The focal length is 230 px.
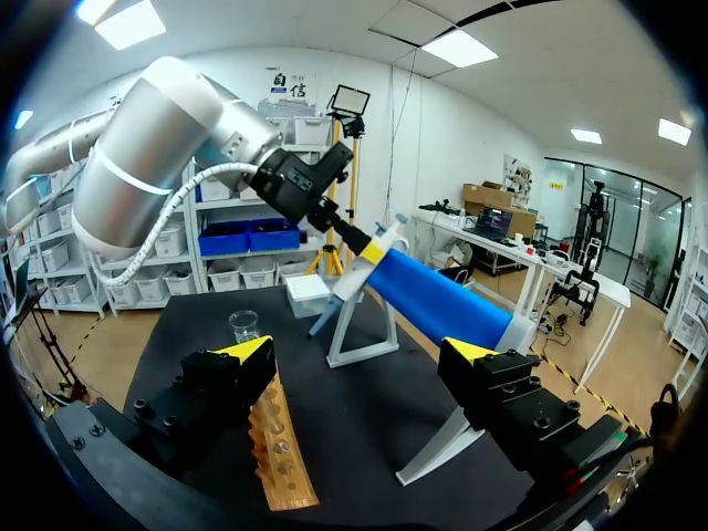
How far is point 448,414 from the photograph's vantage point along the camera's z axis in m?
0.327

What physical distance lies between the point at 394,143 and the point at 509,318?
8.898 feet

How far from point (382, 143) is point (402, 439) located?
266.8 centimetres

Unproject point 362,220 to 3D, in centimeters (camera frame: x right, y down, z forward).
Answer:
(4.1, -42.8, 262.1)

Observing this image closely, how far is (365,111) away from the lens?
7.274ft

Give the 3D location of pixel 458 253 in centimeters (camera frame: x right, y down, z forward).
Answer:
(126.0, -5.9, 276.0)

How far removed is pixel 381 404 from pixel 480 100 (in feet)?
12.973

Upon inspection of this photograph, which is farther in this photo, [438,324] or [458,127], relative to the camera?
[458,127]

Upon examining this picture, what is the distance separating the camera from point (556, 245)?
12.876 feet

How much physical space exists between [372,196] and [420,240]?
0.893 metres

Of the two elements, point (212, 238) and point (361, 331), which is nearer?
point (361, 331)

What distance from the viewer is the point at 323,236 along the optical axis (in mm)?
2282

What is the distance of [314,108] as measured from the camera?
78.85 inches

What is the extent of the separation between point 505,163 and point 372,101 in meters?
2.670

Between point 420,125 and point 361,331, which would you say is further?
point 420,125

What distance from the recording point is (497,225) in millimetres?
1831

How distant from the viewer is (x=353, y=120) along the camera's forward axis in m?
1.724

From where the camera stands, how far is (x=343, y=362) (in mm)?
452

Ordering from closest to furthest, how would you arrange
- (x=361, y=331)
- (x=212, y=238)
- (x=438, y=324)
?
(x=438, y=324) → (x=361, y=331) → (x=212, y=238)

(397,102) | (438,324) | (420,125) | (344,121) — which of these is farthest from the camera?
(420,125)

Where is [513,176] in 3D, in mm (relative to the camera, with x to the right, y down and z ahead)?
(2913, -1540, 3480)

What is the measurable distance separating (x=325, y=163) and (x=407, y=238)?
2740mm

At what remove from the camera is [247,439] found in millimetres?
257
